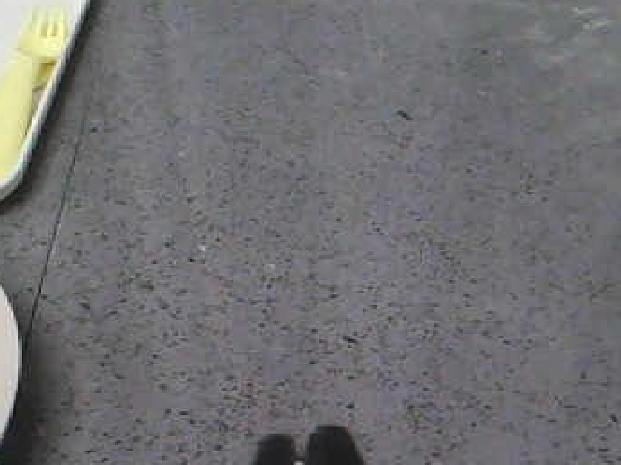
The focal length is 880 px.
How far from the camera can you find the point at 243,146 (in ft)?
1.48

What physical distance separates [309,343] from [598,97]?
266mm

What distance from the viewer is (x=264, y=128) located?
1.522 feet

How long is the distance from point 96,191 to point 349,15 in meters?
0.24

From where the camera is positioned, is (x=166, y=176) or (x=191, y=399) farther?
(x=166, y=176)

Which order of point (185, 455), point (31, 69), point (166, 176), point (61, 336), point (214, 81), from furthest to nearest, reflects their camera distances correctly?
point (214, 81)
point (31, 69)
point (166, 176)
point (61, 336)
point (185, 455)

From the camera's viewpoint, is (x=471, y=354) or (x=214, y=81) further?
(x=214, y=81)

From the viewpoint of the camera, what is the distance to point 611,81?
1.738 ft

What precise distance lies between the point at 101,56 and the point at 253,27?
0.325ft

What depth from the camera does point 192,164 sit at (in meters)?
0.43

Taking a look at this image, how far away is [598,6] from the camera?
24.13 inches

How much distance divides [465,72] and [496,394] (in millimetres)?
251

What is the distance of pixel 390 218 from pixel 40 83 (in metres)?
0.20

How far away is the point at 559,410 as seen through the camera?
325mm

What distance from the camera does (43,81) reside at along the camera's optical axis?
46.5 cm

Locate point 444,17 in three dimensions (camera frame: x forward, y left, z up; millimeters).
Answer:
(585, -87, 141)

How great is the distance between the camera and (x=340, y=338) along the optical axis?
0.35 metres

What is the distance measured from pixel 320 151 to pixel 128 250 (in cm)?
12.0

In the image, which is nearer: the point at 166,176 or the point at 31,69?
the point at 166,176

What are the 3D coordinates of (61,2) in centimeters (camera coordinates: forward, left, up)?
(54.8, 15.3, 14.1)

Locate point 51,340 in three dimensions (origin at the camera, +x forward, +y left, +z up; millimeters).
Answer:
(337, 99, -41)

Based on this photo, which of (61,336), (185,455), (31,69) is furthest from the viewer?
(31,69)

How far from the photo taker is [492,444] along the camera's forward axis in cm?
31.1
